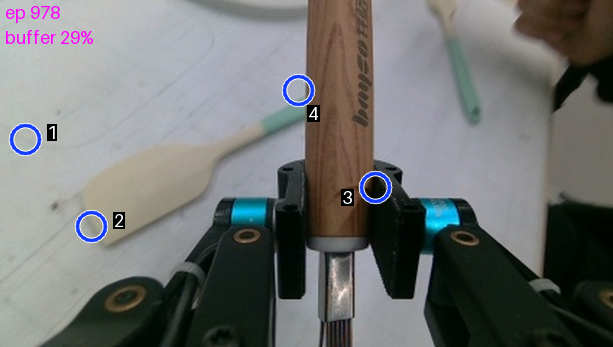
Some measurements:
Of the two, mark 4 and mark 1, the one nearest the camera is mark 1.
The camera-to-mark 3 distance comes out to 0.08 m.
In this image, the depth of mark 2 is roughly 0.15 m.
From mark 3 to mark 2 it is 0.14 m.
